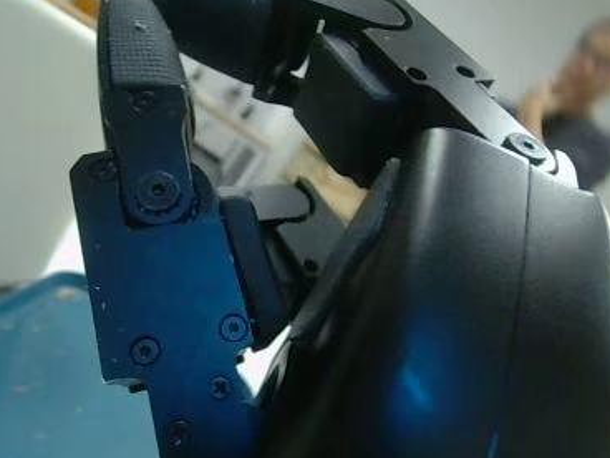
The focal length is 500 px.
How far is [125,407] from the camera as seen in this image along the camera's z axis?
290mm

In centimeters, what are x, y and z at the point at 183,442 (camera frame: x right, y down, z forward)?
(-1.7, 3.0, 6.8)

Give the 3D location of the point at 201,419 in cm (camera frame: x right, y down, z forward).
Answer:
(-1.5, 2.7, 6.9)

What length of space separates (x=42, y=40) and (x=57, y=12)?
16mm

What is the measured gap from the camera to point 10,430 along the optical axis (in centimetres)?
22.8

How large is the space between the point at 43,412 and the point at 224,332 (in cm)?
23.1

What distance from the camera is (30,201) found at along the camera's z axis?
0.290m

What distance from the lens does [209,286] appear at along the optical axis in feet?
0.243

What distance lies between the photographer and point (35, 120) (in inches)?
10.38

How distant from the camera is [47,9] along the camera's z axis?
23.9cm

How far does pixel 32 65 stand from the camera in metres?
0.246

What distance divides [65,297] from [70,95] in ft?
0.493

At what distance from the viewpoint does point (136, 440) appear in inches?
10.74

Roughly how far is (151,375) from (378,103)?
6.5 centimetres

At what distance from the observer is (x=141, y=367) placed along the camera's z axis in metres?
0.070

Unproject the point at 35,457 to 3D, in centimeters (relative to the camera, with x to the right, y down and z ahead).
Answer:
(-12.8, 10.9, 22.5)
